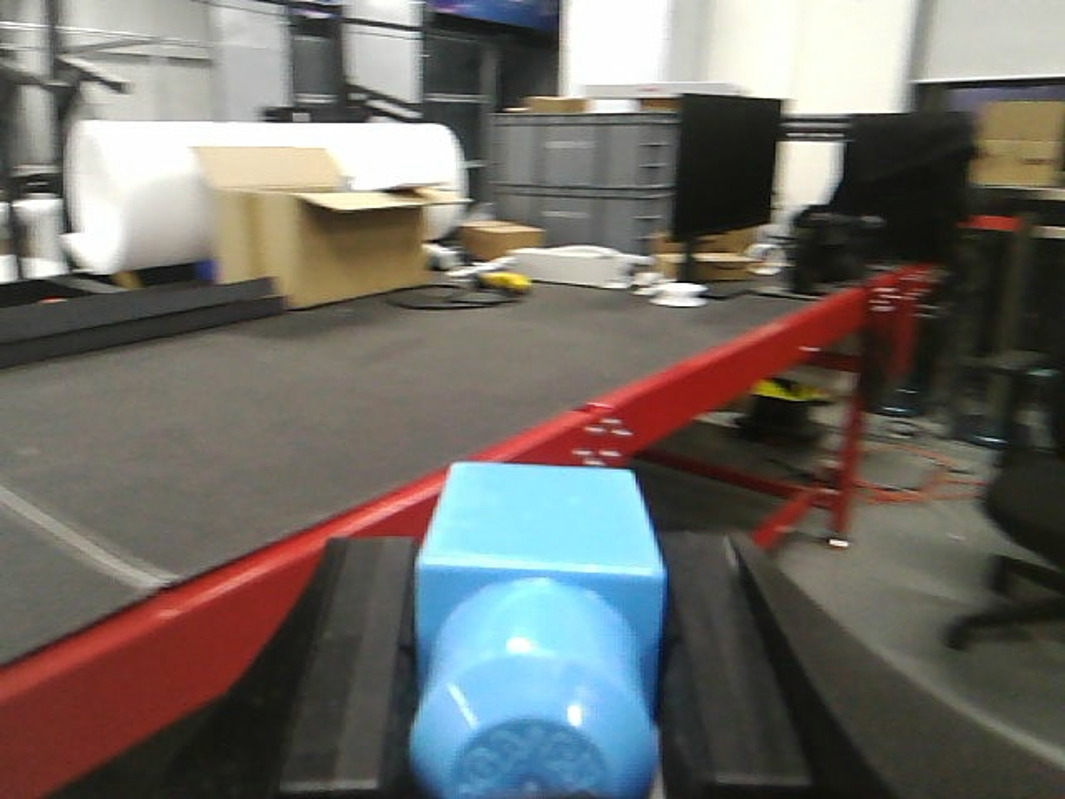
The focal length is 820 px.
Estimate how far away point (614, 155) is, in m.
2.279
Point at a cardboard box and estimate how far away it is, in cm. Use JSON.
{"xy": [330, 245], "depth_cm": 174.9}
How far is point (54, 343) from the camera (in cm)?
141.4
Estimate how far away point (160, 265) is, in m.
1.903
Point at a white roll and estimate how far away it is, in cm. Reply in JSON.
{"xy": [138, 195], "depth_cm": 177.1}
